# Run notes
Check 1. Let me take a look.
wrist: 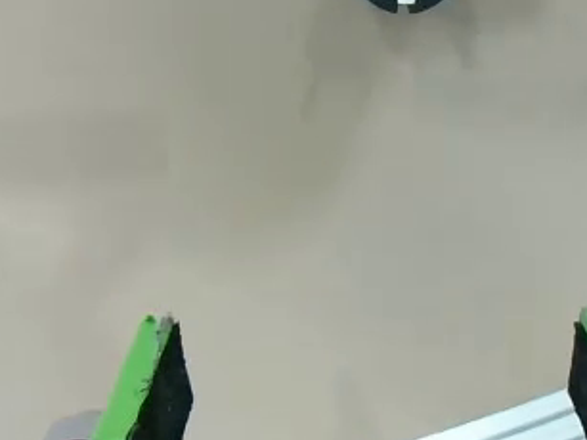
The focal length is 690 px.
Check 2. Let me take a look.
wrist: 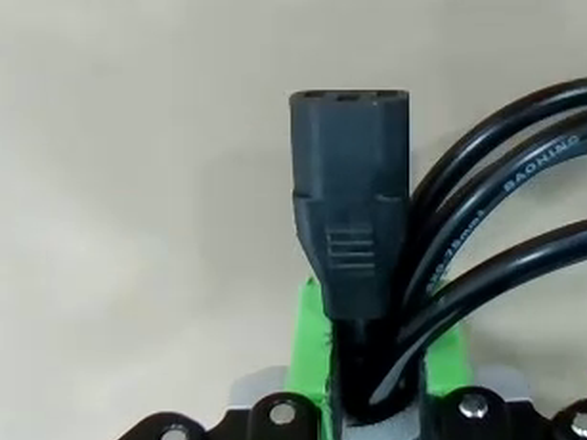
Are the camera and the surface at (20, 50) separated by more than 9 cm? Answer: Yes.
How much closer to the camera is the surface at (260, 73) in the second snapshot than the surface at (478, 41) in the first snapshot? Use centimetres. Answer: 8.5
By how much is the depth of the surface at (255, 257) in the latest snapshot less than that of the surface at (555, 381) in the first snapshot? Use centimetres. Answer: 11.2
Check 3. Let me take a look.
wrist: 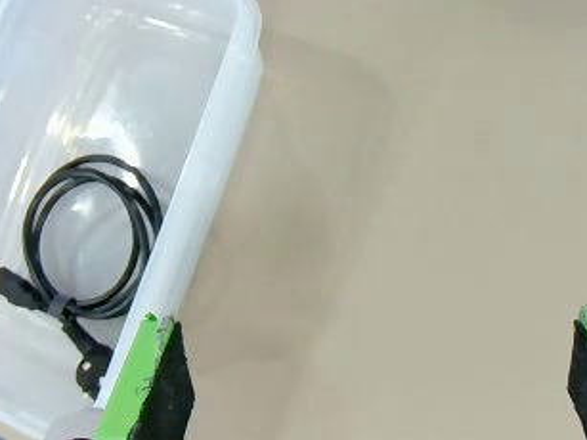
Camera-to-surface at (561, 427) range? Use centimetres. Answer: 46.3
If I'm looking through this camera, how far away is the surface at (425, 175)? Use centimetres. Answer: 50.1
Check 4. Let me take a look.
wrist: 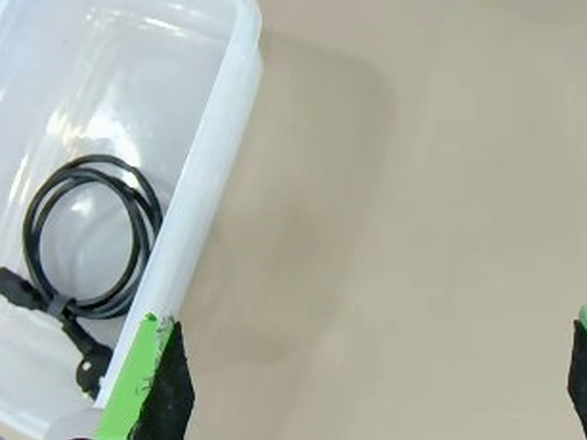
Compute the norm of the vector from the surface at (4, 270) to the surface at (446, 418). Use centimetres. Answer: 35.9
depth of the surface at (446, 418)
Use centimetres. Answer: 48.2
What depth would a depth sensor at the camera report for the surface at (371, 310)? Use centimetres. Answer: 50.0
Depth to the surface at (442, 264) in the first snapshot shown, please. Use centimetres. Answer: 27.9
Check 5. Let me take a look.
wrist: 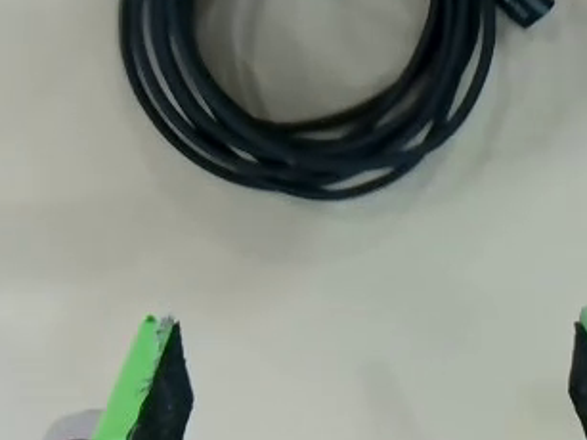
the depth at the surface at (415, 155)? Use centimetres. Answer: 23.8
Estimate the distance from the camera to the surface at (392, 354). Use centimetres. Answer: 28.0
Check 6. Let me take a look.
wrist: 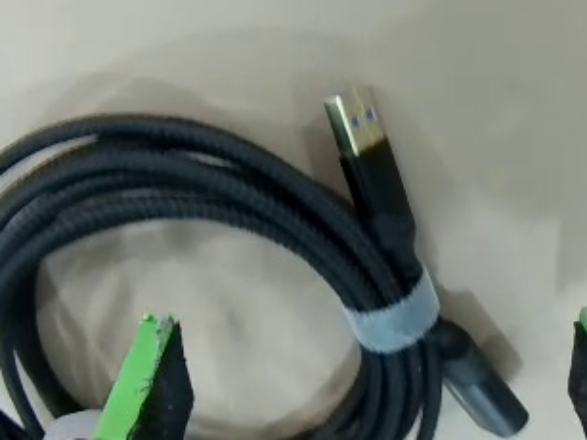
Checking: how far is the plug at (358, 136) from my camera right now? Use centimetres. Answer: 14.0
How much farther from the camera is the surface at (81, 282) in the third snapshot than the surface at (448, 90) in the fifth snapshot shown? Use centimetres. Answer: 30.4
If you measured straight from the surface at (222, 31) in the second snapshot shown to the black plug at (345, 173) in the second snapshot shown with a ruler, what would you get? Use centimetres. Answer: 5.8
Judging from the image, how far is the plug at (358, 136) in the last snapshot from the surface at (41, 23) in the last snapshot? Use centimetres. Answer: 7.6
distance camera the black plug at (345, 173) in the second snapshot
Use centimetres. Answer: 12.4
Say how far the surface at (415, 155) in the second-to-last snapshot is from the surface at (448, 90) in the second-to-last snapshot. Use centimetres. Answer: 2.6
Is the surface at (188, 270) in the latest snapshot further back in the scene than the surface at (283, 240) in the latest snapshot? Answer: Yes.
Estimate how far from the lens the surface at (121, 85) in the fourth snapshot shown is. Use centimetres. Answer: 55.2
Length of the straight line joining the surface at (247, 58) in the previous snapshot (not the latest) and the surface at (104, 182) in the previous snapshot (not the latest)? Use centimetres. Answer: 7.3
